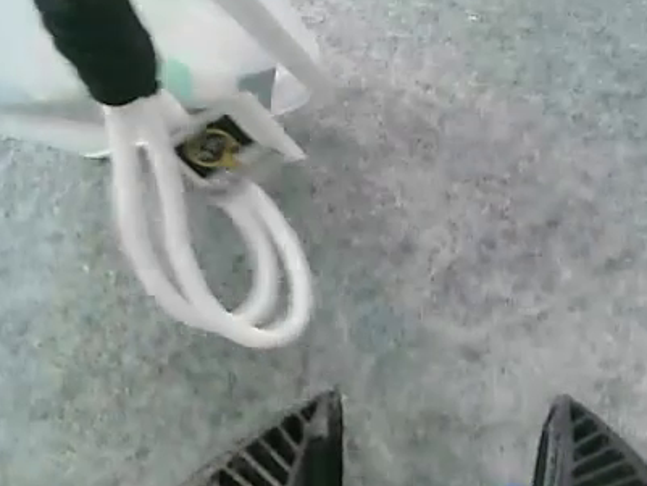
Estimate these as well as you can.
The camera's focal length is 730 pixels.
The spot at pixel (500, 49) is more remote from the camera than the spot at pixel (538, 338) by 0.069 meters.
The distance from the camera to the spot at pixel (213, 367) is 0.273 meters.
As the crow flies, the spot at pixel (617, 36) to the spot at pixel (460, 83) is 0.069 meters.
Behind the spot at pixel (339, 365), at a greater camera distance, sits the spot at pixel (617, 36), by 0.042 meters.
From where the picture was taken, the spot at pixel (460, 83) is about 0.311 meters away.
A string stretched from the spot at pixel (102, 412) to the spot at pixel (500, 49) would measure 0.219 meters.
